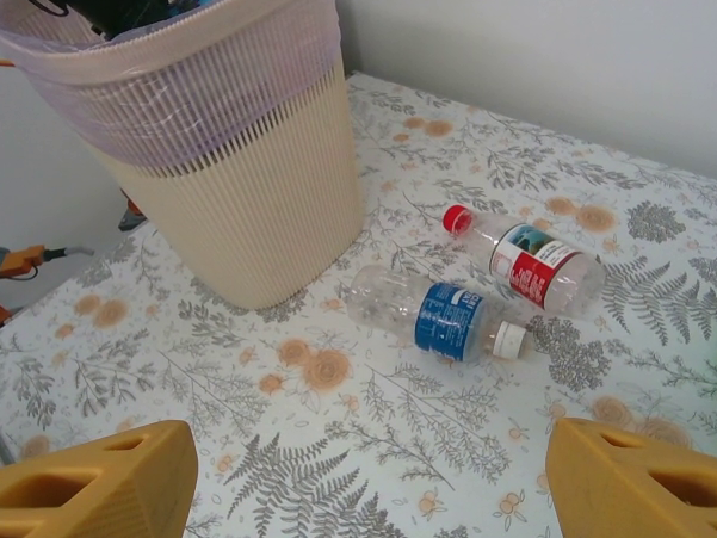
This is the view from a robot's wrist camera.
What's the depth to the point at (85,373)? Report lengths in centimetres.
Approx. 50.8 cm
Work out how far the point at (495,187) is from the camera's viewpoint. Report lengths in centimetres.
Approx. 58.1 cm
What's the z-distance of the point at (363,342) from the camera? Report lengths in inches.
Approx. 18.5 in
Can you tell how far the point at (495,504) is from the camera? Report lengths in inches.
Approx. 14.0 in
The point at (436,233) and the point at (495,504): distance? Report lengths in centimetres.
Approx. 29.6 cm
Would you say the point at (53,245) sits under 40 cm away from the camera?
No
